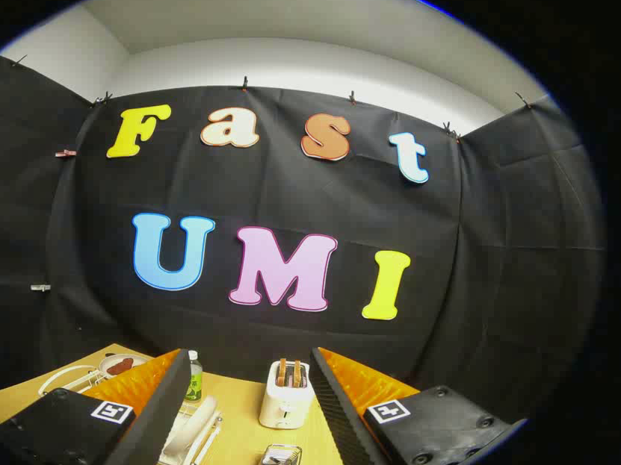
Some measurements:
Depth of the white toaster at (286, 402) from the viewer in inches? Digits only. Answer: 16.6
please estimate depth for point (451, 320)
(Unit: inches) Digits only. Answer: 33.6
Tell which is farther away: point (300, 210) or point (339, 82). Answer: point (339, 82)
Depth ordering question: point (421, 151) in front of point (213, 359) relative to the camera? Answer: no
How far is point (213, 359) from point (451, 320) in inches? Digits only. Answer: 38.7
